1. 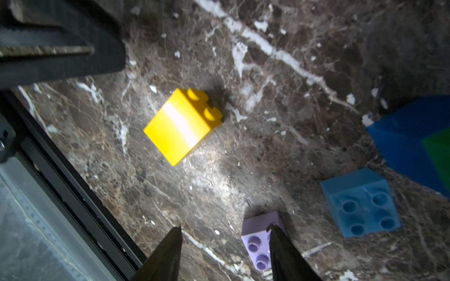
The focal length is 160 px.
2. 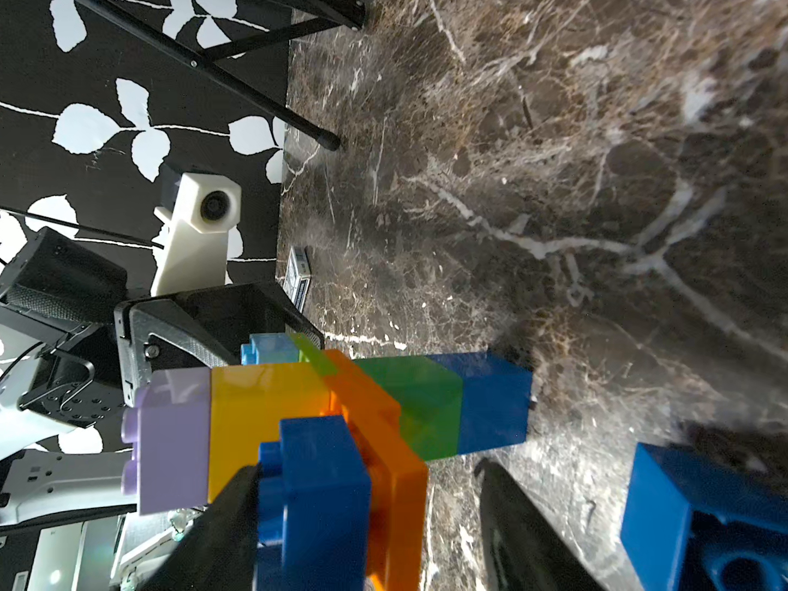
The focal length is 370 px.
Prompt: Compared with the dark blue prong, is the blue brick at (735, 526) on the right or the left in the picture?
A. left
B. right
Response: B. right

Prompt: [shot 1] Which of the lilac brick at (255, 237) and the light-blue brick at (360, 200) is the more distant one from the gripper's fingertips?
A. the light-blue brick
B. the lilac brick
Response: A. the light-blue brick

